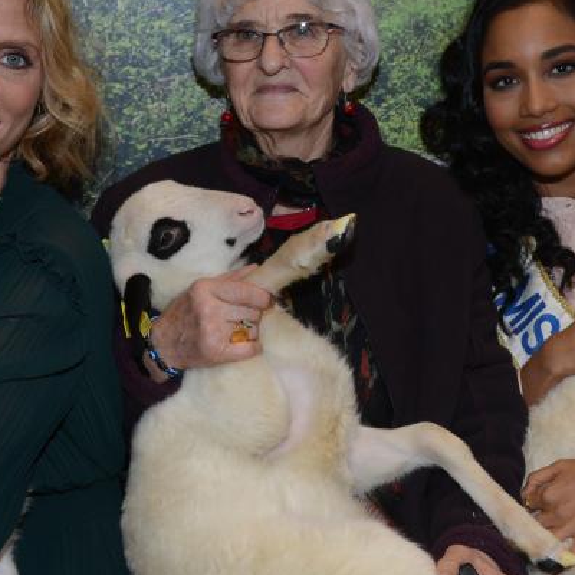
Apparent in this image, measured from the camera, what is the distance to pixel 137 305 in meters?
2.78

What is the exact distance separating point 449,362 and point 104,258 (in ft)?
3.29

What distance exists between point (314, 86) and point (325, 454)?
113cm

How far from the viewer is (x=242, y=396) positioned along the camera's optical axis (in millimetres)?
2623

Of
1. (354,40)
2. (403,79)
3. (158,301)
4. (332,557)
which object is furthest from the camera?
(403,79)

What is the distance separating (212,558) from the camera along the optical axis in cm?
250

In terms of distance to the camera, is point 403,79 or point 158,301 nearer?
point 158,301

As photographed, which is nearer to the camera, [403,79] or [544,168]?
[544,168]

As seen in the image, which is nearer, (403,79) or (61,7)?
(61,7)

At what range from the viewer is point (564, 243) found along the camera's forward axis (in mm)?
3455

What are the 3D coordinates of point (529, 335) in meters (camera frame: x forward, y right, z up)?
(3.40, 0.74, -0.15)

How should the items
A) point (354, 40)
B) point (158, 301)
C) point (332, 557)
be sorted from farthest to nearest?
point (354, 40) > point (158, 301) > point (332, 557)

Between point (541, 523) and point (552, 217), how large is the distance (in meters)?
1.09

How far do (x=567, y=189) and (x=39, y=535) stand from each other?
1934 millimetres

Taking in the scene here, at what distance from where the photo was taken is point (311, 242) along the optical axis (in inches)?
101

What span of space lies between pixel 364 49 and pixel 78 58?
0.88 meters

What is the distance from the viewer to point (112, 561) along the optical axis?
294cm

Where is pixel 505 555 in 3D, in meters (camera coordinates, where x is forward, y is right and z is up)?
(2.72, 0.54, -0.66)

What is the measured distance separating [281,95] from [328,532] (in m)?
1.34

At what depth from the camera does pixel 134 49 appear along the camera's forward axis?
12.9ft

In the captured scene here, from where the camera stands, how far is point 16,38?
293 cm

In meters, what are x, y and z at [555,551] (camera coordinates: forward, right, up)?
(2.56, 0.62, -0.61)

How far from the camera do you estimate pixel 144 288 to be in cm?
279
